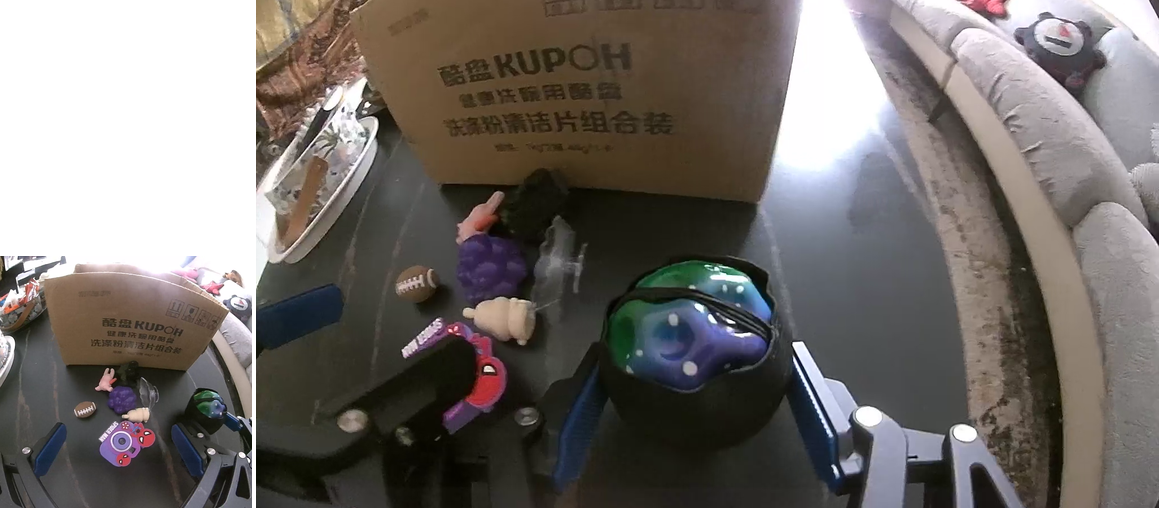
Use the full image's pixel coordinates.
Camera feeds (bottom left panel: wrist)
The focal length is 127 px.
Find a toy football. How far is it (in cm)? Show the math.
Pixel: (85, 410)
Opposite edges: (74, 413), (95, 406)
Size in the image = √((95 - 74)² + (413 - 406)²) = 22 px
Physical size ≈ 2.9 cm
Distance from the camera = focal length · physical size / size in the image = 127 · 2.9 / 22 = 16.7 cm
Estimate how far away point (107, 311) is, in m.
0.122
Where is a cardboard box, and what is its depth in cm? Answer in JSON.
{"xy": [128, 326], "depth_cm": 14.2}
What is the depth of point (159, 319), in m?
0.130
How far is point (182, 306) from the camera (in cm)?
11.0
